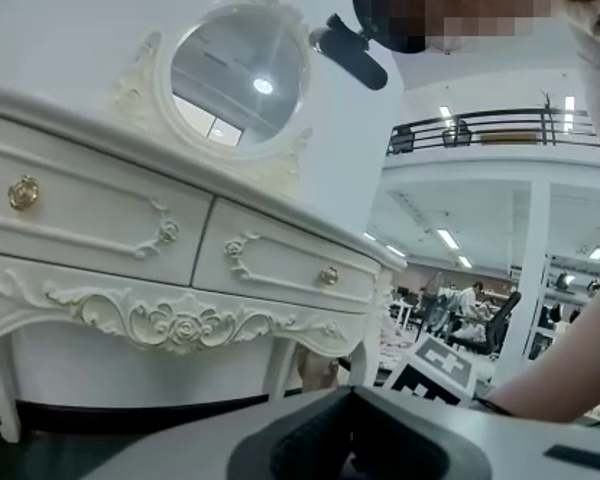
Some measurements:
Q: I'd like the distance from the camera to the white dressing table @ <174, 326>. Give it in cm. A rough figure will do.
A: 25 centimeters.
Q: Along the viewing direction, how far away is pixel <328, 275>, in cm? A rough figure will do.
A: 37 centimeters.
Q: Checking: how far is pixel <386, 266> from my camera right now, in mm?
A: 492 millimeters.
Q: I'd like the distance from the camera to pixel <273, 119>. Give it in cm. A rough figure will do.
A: 78 centimeters.
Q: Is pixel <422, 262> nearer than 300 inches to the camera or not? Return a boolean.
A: True
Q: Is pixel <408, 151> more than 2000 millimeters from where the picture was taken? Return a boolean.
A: True
